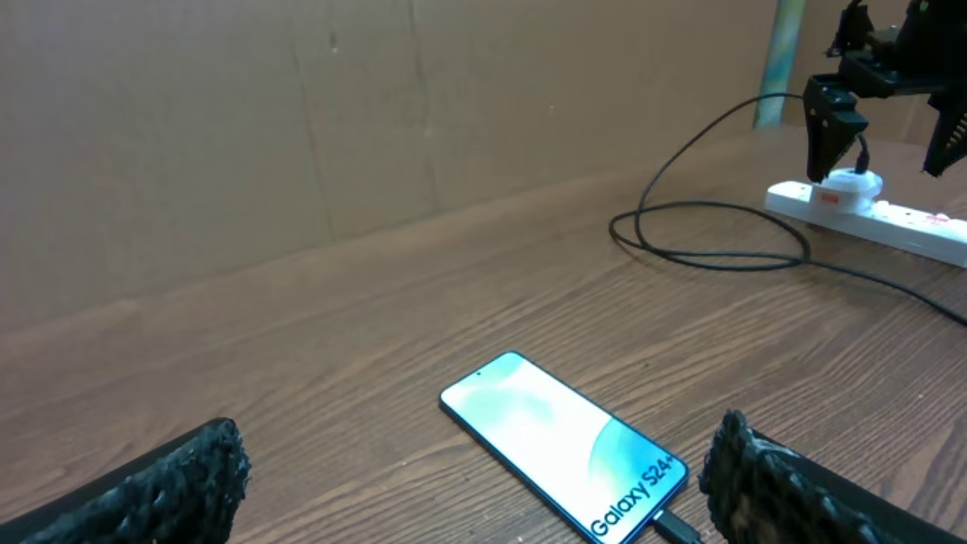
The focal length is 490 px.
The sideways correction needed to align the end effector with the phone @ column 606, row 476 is 0.070 m to the right.
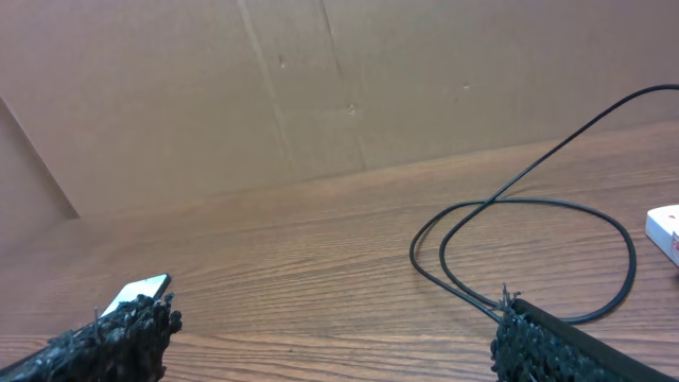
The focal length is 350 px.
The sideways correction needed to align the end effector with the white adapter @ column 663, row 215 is 0.284 m to the right.
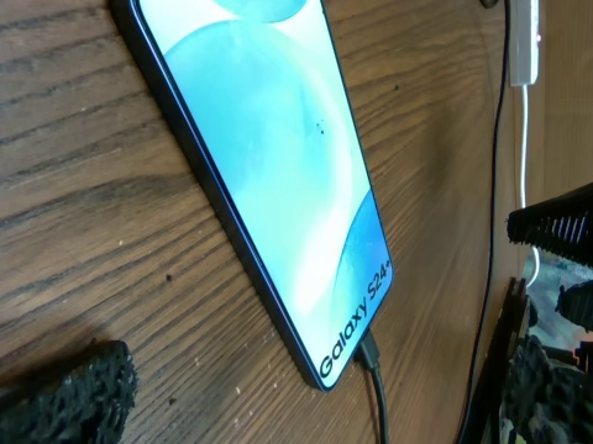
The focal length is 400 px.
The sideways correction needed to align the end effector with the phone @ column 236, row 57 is 0.024 m to the left.
